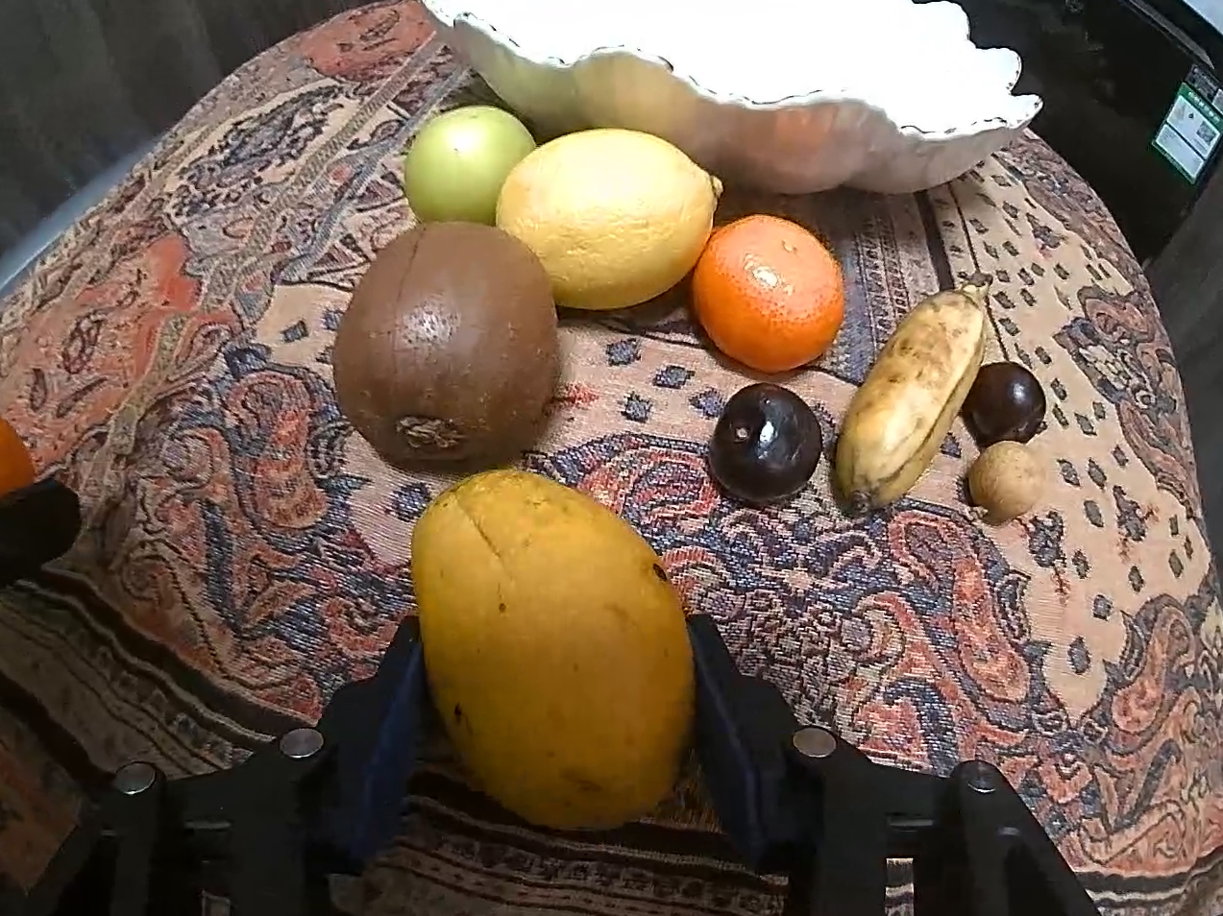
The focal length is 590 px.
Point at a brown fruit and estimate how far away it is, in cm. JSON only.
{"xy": [445, 346], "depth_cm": 12.1}
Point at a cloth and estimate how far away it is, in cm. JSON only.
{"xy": [978, 629], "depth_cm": 12.5}
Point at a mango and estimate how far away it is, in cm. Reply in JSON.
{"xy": [551, 658], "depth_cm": 8.9}
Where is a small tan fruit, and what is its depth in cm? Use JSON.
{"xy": [1007, 478], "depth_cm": 12.8}
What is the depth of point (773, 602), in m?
0.133
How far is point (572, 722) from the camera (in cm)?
8.5
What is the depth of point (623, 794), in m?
0.085
